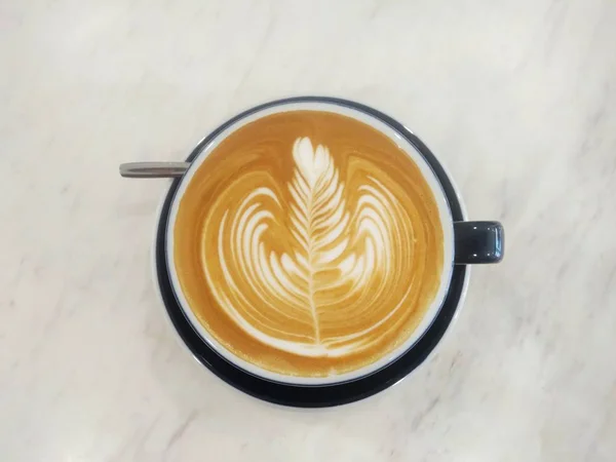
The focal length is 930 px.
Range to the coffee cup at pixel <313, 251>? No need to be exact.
39 cm
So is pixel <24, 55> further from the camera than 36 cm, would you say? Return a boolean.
True
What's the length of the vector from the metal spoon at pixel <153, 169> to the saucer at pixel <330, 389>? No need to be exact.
12 cm
